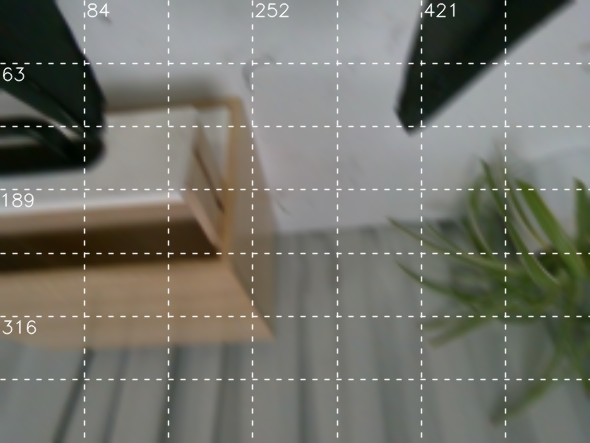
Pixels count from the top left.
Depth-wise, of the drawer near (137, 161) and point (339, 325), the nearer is the drawer near (137, 161).
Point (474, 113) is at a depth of 440 millimetres.
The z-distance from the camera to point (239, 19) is 333 millimetres.
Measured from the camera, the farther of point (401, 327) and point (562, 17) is point (401, 327).
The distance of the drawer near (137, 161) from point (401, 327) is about 473 millimetres.
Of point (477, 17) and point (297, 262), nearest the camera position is point (477, 17).
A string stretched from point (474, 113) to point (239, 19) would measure 293 millimetres.
